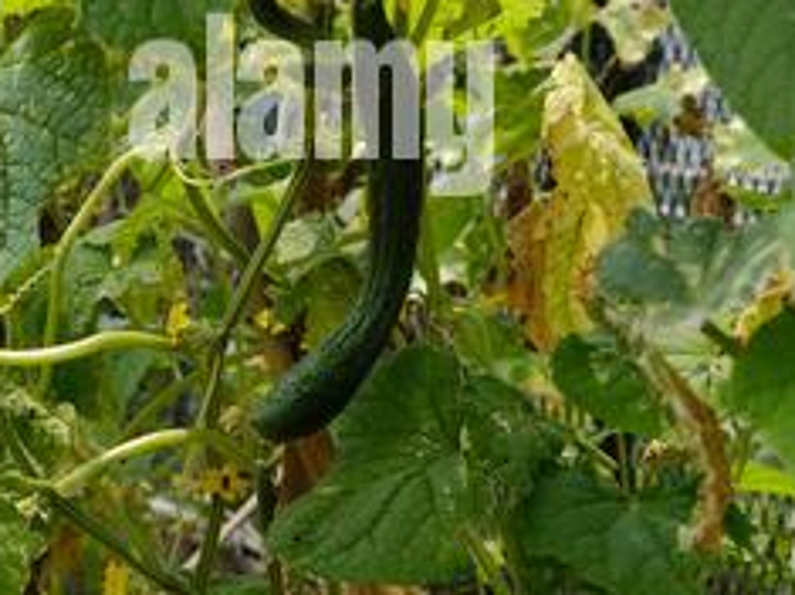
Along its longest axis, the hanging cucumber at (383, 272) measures twenty-two centimetres.
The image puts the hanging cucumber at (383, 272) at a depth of one hundred seventy-five centimetres.
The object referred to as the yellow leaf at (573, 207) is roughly sixteen centimetres long.
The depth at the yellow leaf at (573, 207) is one hundred ninety-five centimetres.
